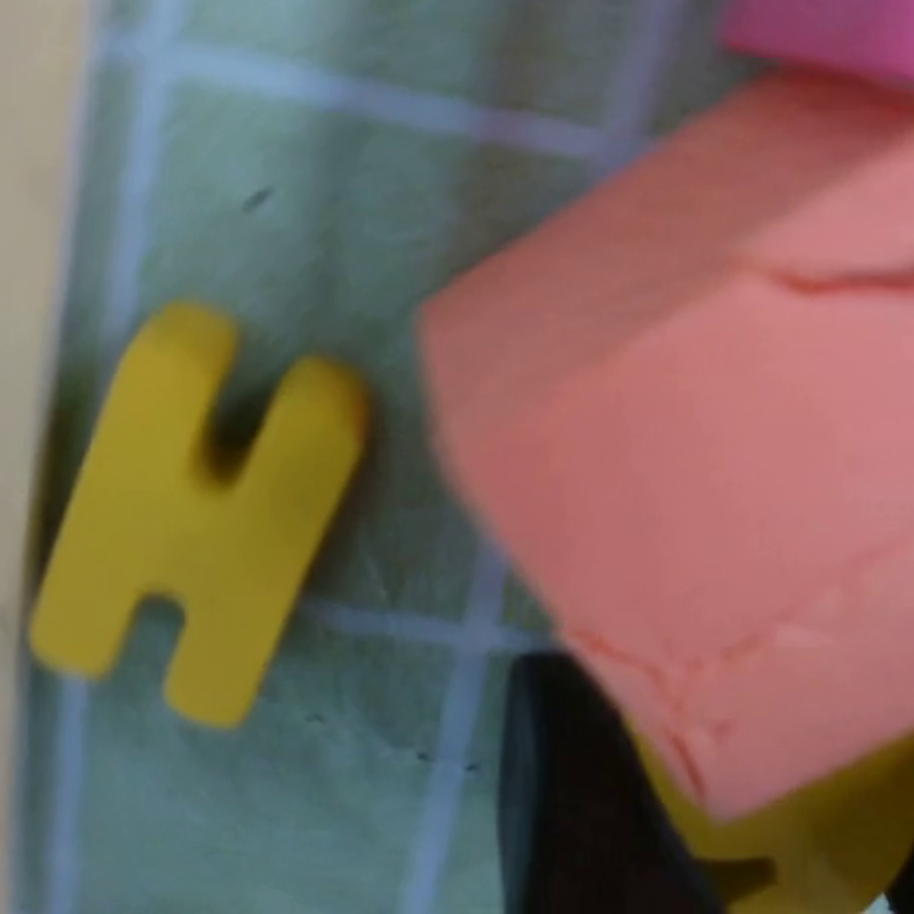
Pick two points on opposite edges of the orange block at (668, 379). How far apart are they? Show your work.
Real span ≈ 4.6 cm
Opposite edges: (668, 145), (668, 764)
Apparent span = 764 - 145 = 619 px
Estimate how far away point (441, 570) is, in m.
0.118
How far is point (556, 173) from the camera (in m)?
0.102
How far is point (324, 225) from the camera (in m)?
0.106
